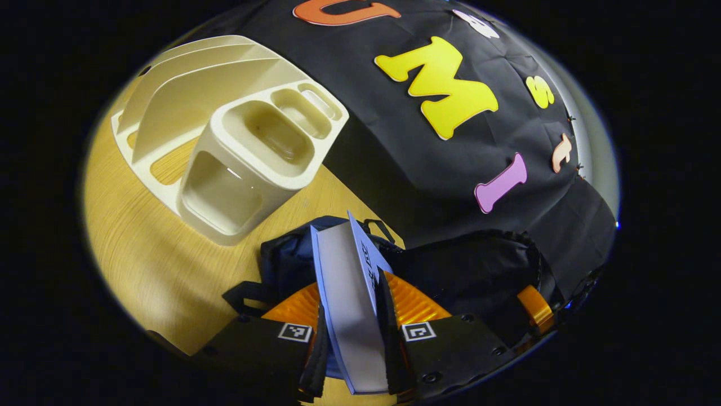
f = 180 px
The actual distance between the dark blue fabric schoolbag located at [282, 256] and the surface at [420, 225] is close to 573 mm.
The estimated depth of the dark blue fabric schoolbag located at [282, 256] from the camera is 186 mm.
The surface at [420, 225] lies at roughly 657 mm from the camera.
The surface at [458, 85] and the surface at [379, 133] sit about 323 mm from each other.
Comparing the surface at [223, 248] with the surface at [339, 291], the object at greater depth is the surface at [223, 248].
By my estimate, the surface at [355, 195] is 595 mm from the camera.
The z-distance from the camera to the surface at [379, 133] is 445 mm.
Measured from the camera, the surface at [458, 85] is 358 mm away.
